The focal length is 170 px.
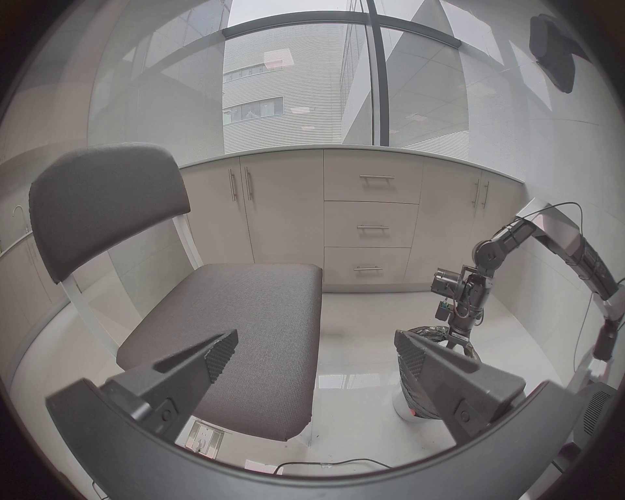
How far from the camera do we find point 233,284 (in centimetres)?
36.1

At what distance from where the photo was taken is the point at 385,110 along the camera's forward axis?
0.841 metres

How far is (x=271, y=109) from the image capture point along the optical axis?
3.160 feet

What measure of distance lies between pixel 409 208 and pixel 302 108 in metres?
0.981

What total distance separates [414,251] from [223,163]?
102.0cm

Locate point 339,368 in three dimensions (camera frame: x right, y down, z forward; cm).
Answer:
(10.5, 46.5, 57.8)

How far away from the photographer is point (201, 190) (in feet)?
2.331

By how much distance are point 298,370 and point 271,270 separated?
10.49 inches

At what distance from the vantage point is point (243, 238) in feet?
2.688

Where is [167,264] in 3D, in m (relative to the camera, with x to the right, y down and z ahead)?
(-0.741, 0.072, 0.693)

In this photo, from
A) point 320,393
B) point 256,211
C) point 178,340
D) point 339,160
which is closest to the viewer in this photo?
point 178,340

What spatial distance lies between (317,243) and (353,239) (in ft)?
0.558

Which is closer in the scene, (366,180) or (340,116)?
(366,180)

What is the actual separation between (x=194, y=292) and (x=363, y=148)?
74.8 centimetres

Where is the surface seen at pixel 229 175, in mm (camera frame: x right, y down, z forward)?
(-379, -342, 678)

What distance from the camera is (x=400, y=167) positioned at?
2.054 feet

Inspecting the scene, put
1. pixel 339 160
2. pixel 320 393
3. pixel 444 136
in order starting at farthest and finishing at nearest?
pixel 444 136
pixel 339 160
pixel 320 393

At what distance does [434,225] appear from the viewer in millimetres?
720

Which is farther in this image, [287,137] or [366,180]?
[287,137]

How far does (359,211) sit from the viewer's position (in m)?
0.726

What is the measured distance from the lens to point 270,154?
63.9 centimetres

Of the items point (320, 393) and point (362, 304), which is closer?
point (320, 393)

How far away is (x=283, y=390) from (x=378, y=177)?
2.446 feet
